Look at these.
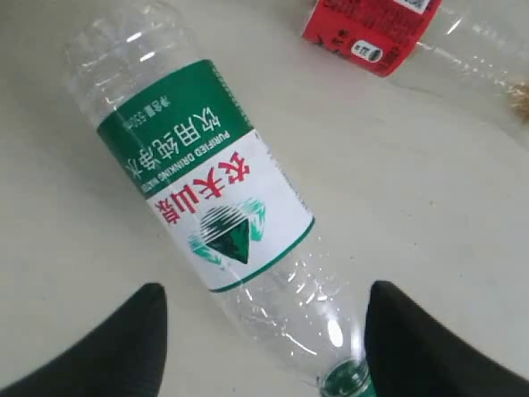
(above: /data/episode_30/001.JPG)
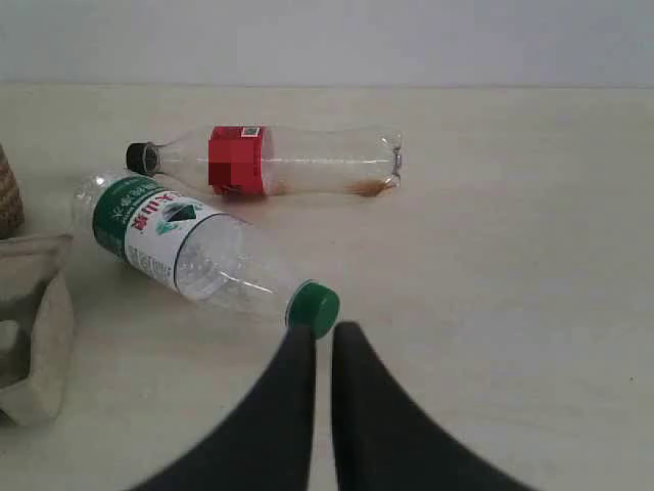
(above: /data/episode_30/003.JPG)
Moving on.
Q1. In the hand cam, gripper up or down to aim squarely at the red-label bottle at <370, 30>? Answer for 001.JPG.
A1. up

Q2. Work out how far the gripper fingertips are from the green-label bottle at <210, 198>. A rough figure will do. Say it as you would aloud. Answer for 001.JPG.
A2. seven centimetres

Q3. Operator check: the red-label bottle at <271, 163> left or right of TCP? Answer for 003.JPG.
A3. left

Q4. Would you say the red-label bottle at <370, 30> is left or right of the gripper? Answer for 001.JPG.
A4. right

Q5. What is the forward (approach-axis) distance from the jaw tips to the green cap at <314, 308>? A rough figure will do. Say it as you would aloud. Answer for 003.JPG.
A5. sixteen centimetres

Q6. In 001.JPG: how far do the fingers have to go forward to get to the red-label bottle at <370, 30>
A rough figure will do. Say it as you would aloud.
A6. nine centimetres

